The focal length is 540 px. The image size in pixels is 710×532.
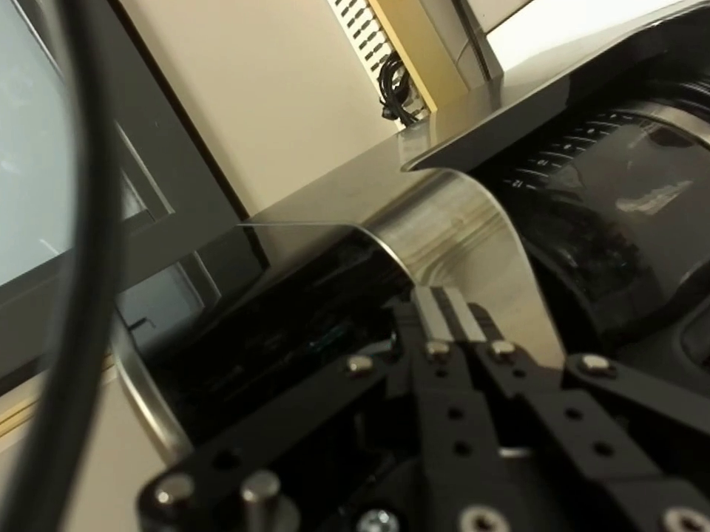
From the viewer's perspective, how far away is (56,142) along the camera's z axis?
20.83 inches

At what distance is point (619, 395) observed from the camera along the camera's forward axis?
0.113 meters

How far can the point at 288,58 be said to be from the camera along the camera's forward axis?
57.2cm

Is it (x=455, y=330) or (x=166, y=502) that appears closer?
(x=166, y=502)

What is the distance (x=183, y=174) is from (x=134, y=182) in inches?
1.74

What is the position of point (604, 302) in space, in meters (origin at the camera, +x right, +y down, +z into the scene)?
(0.107, 0.016, 0.236)

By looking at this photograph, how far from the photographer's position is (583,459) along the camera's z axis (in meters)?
0.087

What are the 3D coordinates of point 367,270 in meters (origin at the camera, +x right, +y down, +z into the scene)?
(0.004, 0.002, 0.180)

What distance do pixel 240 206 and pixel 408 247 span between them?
38.4 centimetres

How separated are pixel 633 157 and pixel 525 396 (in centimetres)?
21.8

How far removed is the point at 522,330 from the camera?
18.9 centimetres

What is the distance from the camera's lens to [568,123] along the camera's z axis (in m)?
0.303

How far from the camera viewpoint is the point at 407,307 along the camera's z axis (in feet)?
0.548

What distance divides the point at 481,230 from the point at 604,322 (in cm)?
8.2

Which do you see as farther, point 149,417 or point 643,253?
point 643,253

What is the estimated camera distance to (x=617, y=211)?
263mm

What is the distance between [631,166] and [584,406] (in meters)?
0.212

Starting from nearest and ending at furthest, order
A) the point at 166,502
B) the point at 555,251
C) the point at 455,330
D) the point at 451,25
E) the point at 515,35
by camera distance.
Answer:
the point at 166,502
the point at 455,330
the point at 555,251
the point at 515,35
the point at 451,25

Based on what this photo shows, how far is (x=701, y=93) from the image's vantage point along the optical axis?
0.940 ft

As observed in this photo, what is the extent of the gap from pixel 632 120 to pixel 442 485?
273 millimetres

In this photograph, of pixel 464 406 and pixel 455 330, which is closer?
pixel 464 406

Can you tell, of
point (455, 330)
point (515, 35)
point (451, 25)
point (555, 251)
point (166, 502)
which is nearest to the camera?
point (166, 502)

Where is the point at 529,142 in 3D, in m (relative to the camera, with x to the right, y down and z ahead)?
(0.092, -0.065, 0.289)
